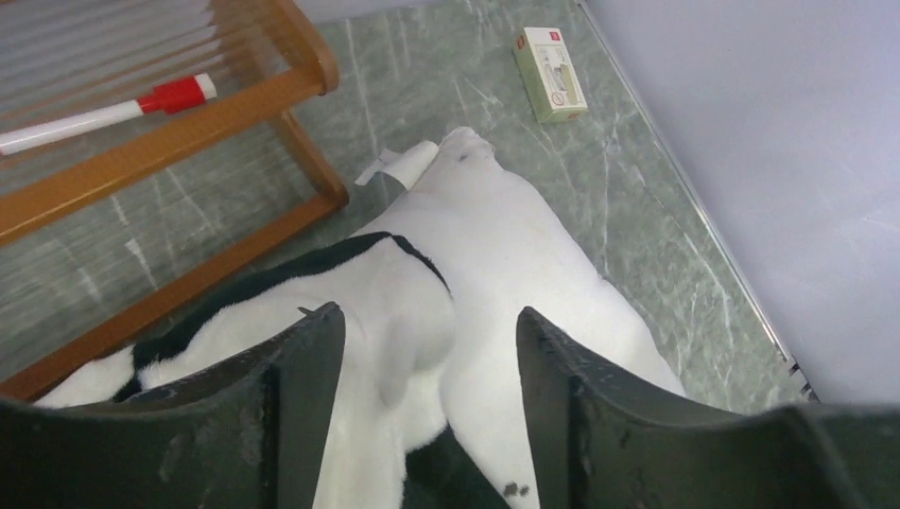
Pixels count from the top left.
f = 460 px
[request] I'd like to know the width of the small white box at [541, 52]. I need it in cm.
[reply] 5.9cm
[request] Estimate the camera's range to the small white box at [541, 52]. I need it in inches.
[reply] 21.1in
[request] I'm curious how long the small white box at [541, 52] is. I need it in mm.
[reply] 118mm
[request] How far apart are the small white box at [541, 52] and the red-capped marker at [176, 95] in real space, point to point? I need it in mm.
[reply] 412mm
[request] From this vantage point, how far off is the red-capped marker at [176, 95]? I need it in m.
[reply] 0.260m
